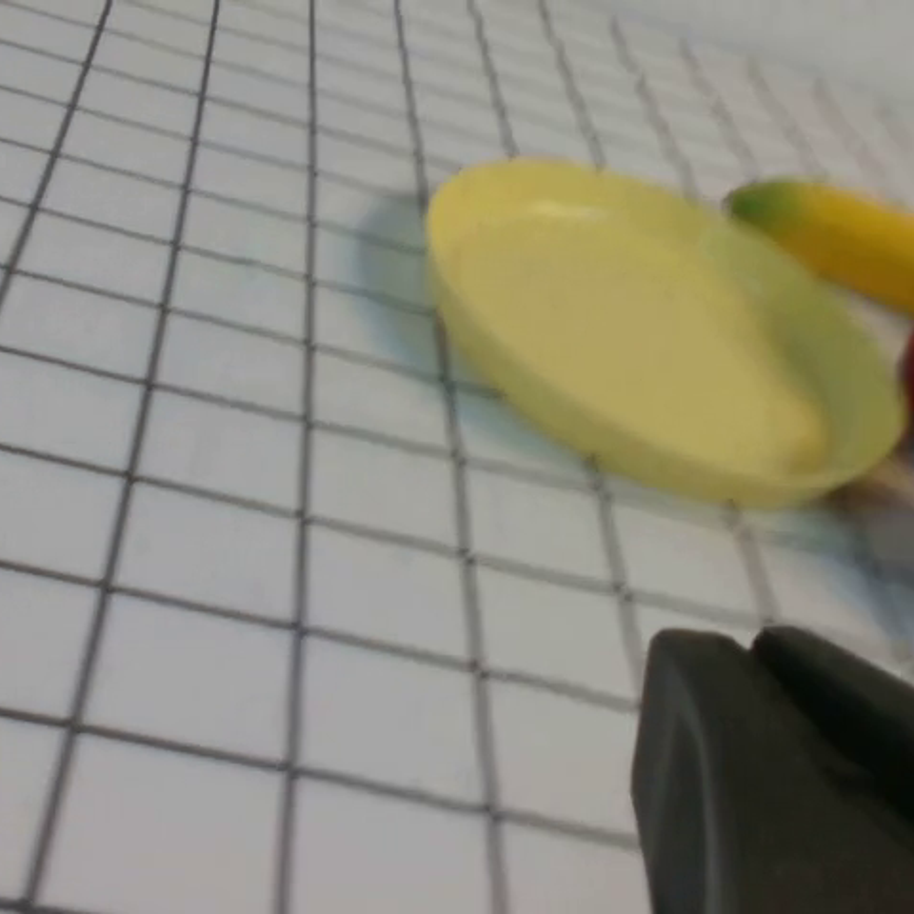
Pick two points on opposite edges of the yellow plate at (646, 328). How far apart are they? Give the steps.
Actual span ≈ 17.7 cm
Edges: (428, 229), (890, 449)
Span in the image = √((890 - 428)² + (449 - 229)²) = 512 px
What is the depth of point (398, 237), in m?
0.448
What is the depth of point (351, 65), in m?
0.557
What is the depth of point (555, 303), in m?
0.438
